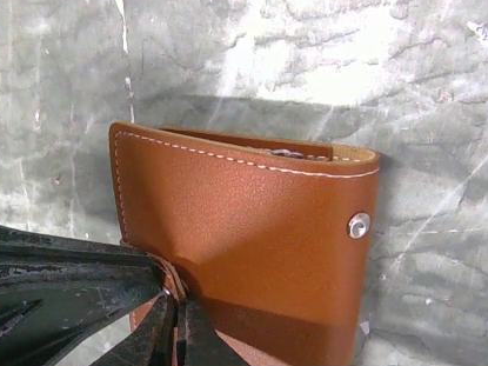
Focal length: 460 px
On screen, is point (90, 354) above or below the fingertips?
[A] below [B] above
A
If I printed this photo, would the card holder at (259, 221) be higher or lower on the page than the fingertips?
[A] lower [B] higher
B
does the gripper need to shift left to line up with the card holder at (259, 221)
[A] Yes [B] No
B
